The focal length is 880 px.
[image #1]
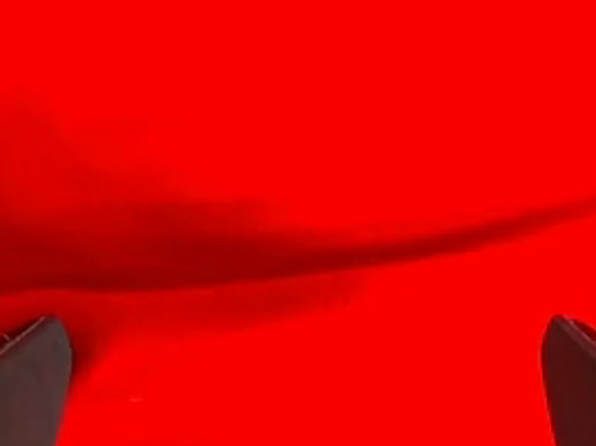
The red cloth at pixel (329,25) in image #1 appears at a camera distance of 7.4 inches.
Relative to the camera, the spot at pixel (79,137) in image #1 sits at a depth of 6.5 inches.
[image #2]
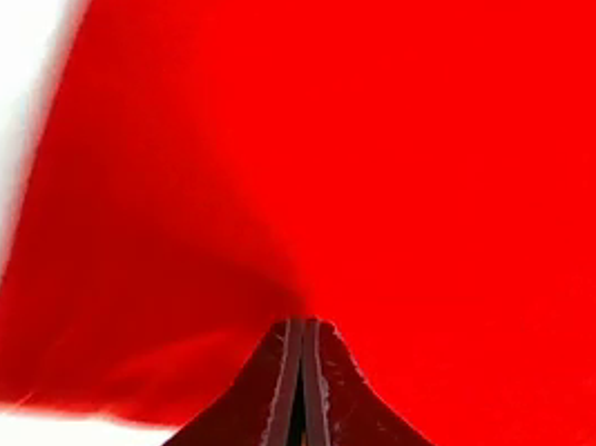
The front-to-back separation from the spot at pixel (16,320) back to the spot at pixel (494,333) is 1.0 inches.
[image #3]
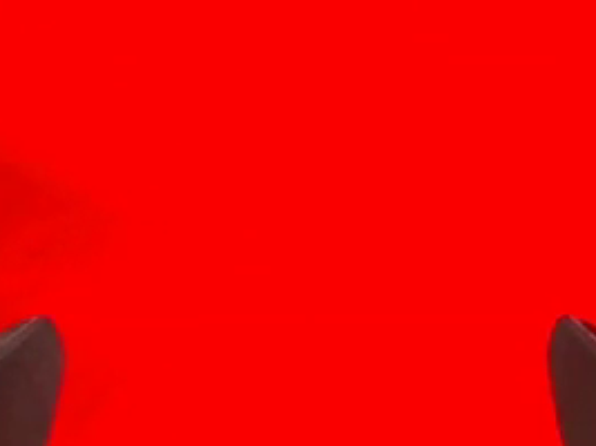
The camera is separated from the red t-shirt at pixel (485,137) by 12.0 inches.
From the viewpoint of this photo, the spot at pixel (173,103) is 10.6 inches away.
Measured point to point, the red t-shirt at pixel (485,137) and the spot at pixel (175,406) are 5.5 inches apart.
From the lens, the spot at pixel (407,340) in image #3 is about 11.5 inches away.
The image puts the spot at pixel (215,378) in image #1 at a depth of 7.2 inches.
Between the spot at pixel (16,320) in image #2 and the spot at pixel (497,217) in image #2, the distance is 3.4 inches.
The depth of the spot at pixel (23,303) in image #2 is 5.6 inches.
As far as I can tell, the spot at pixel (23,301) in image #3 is 10.0 inches from the camera.
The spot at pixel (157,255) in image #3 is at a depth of 10.4 inches.
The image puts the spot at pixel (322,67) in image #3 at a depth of 11.2 inches.
